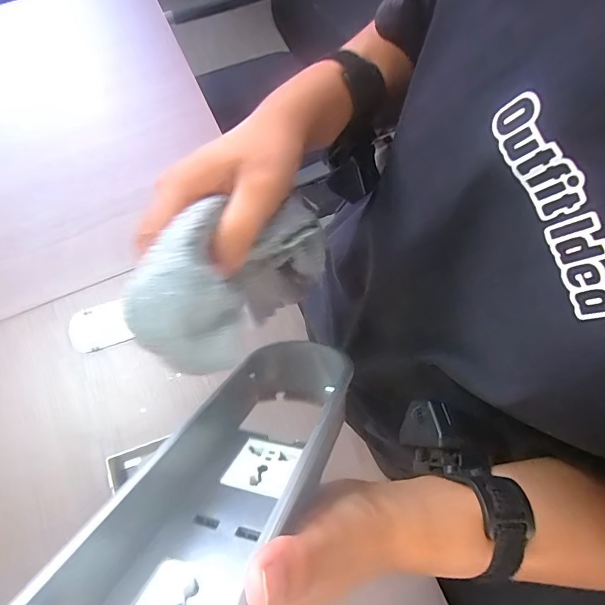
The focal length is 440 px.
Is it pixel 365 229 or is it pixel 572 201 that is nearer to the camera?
pixel 572 201

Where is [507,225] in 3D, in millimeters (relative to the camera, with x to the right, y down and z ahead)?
(103, -39, 222)

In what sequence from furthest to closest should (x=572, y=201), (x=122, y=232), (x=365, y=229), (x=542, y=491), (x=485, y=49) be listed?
(x=122, y=232) > (x=365, y=229) > (x=542, y=491) > (x=485, y=49) > (x=572, y=201)

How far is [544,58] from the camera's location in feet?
0.621

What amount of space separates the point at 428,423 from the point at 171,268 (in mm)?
185

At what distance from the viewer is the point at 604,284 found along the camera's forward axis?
0.188 m

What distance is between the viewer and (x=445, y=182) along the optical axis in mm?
243

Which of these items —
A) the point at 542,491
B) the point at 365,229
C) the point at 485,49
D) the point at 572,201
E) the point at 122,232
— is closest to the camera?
the point at 572,201

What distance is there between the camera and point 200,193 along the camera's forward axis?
23.2 centimetres

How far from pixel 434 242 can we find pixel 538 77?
0.096 meters

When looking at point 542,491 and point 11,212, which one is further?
point 11,212

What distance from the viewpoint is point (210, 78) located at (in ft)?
4.239

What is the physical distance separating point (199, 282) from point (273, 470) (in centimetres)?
10.9

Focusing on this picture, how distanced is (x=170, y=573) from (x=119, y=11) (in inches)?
38.32

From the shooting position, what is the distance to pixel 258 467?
0.771 ft

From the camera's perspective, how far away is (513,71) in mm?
202

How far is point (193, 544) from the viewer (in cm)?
19.3

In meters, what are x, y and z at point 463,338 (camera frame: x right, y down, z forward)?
(0.096, 0.021, 0.262)

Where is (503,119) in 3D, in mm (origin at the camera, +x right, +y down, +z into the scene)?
(93, -85, 206)

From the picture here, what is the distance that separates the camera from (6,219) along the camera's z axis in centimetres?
67.4

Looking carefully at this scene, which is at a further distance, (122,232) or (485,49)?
(122,232)

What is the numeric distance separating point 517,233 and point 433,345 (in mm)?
95

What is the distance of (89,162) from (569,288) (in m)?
0.728
